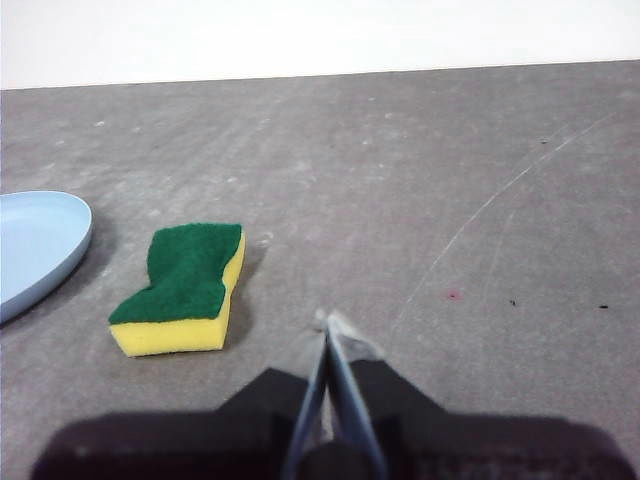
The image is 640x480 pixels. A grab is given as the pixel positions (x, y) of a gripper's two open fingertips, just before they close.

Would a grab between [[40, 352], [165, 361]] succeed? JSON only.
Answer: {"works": false, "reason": "slips"}

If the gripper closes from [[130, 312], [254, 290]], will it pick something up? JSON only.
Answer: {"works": true}

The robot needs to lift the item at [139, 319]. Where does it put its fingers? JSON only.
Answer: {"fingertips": [[138, 283], [253, 277]]}

